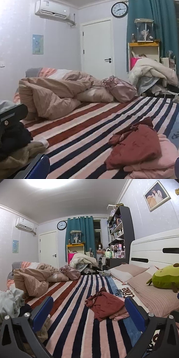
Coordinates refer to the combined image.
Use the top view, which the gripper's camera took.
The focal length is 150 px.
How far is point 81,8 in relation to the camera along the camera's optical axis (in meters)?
3.86

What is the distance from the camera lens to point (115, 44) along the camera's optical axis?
346.4cm

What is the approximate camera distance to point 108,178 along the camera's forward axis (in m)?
0.38

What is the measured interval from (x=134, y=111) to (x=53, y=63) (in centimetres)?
261.6

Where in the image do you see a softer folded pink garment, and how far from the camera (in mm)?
[154,163], 355 mm

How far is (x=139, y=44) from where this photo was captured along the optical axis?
2.88m

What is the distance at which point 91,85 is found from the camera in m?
1.36

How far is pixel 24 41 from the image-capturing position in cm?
260.6

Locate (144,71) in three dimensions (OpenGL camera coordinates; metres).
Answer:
(0.712, 0.257, -1.876)

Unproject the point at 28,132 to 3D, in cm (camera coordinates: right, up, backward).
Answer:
(-26.0, -17.0, -57.0)

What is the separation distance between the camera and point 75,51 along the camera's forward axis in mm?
3904

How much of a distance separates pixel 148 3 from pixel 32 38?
2557 mm

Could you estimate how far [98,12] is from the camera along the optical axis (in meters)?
3.60

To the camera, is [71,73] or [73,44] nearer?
[71,73]

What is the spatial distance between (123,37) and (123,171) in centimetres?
334.6

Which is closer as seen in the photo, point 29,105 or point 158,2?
point 29,105

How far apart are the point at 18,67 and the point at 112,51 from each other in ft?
7.09

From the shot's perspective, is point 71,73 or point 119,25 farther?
point 119,25
